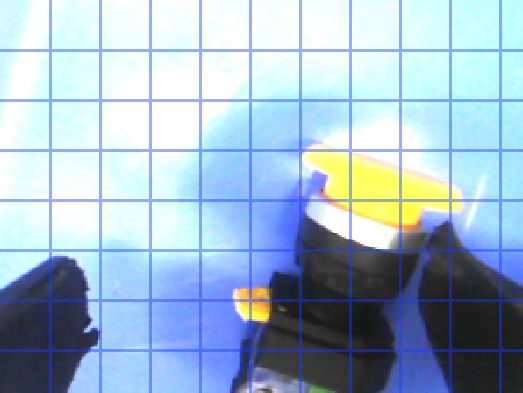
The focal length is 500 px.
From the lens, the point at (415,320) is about 14.5 cm away.
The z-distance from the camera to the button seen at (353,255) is 11.7 cm.
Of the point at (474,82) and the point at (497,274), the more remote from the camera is the point at (474,82).
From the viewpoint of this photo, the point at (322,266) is 12.1 cm away.
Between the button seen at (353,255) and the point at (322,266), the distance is 0.8 cm.
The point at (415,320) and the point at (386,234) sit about 4.3 cm from each other.
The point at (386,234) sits 11.4 cm from the camera.
